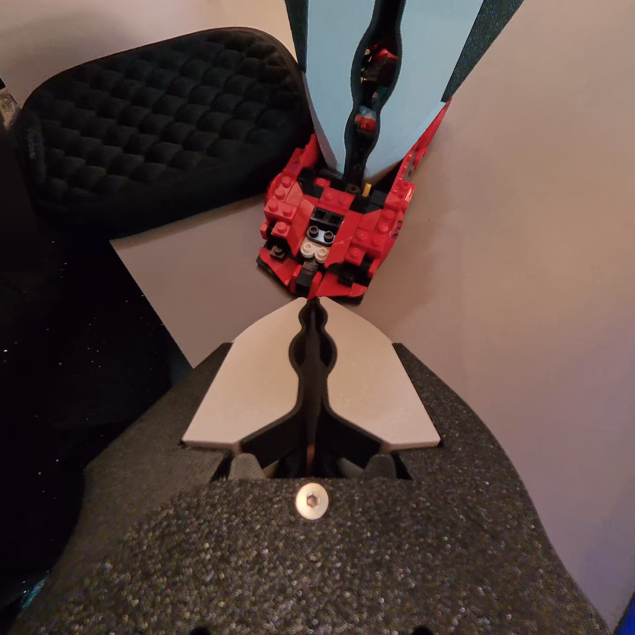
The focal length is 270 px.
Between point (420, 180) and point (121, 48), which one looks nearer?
point (420, 180)

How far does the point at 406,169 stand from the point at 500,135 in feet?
0.284

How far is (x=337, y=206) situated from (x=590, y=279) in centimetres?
14.5

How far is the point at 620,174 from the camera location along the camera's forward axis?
0.164 m

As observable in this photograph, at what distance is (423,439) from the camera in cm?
6.5

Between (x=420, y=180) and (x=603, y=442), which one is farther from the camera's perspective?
(x=420, y=180)

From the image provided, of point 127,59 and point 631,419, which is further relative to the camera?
point 127,59

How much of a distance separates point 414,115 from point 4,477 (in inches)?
10.45

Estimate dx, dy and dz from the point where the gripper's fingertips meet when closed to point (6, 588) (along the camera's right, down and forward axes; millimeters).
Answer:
(-216, 198, 42)

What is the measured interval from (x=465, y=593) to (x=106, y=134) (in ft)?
0.789

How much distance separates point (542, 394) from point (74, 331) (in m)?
0.254

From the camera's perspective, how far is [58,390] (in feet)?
0.487

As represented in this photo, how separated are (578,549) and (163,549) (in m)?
0.168

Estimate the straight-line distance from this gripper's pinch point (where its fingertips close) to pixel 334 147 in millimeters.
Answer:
79

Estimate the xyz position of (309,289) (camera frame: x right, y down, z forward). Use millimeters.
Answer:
(-4, -15, 140)

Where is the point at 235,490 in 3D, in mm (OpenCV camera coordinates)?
(-16, 33, 51)

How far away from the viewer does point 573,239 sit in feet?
0.503

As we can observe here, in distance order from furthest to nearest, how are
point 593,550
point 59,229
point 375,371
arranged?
1. point 59,229
2. point 593,550
3. point 375,371

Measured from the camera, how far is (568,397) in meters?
0.131

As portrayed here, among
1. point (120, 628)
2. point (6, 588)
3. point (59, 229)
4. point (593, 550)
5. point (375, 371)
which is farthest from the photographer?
point (6, 588)

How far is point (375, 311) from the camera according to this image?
146 millimetres

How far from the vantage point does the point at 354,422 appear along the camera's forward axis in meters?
0.068

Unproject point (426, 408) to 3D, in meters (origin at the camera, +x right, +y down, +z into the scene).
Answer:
(0.030, 0.025, 0.072)

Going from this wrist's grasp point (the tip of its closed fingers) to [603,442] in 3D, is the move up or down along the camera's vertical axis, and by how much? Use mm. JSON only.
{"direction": "down", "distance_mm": 67}

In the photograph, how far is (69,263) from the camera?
161 millimetres

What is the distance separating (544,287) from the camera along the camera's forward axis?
0.147 m

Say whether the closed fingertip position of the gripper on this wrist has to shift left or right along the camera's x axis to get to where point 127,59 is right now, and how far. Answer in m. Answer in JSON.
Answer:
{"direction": "left", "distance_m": 0.121}
